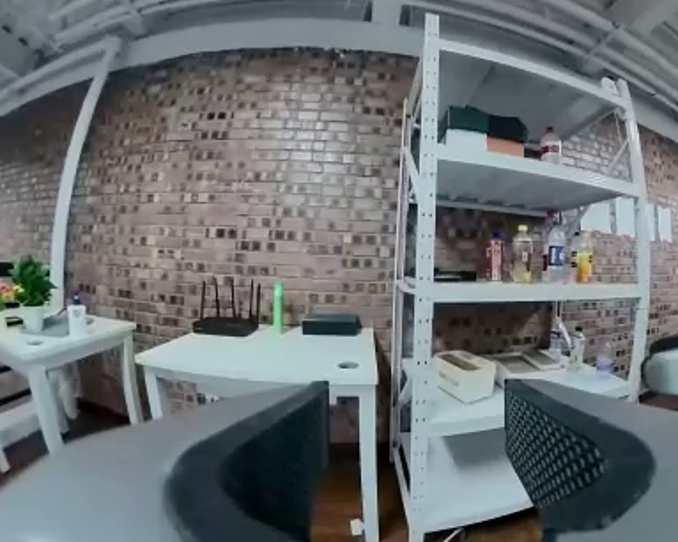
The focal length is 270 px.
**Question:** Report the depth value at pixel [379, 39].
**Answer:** Roughly 1.32 m.

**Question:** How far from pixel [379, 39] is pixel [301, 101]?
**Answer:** About 0.64 m apart.

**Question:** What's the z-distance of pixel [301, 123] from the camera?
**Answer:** It's about 1.38 m away.

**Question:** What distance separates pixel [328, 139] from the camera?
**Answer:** Close to 1.36 m.

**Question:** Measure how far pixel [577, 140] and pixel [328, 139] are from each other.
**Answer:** Roughly 1.65 m in a straight line.

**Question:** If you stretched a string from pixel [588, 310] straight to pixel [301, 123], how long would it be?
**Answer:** That's roughly 2.08 m.

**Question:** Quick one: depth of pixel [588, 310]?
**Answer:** Maybe 1.20 m.

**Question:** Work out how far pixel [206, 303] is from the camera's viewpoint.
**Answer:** The depth is 1.43 m.

